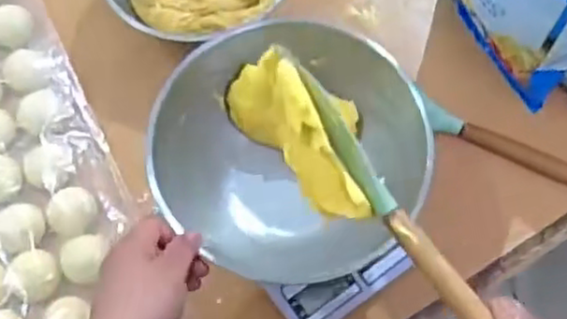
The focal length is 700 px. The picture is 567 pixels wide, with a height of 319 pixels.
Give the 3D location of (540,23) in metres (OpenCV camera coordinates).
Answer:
(0.205, -0.108, 0.555)

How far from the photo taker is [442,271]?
17.43 inches

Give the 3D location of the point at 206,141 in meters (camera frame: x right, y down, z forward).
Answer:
(-0.066, -0.015, 0.607)

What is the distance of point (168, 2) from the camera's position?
0.69m

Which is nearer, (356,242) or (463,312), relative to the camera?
(463,312)

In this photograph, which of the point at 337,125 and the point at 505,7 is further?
the point at 505,7

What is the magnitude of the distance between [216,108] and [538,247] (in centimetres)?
31.4

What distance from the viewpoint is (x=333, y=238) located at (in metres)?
0.62

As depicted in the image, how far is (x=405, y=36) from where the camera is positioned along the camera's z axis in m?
0.73

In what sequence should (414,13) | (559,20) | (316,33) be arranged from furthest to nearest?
(414,13)
(316,33)
(559,20)

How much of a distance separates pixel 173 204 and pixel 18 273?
0.15 meters

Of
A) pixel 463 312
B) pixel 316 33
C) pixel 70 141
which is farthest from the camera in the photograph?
pixel 70 141

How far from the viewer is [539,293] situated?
1273mm

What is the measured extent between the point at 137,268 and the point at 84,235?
0.623ft

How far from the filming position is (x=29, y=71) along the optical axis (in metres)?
0.70

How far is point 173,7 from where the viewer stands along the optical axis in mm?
683

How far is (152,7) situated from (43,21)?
0.12 meters

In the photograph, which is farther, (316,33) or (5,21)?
(5,21)

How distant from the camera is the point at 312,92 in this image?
0.44 m

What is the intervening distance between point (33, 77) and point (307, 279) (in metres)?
0.34

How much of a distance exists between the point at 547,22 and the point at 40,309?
47.7cm

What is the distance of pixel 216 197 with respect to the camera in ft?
1.99

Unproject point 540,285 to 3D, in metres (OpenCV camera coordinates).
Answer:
(0.466, 0.229, 1.271)
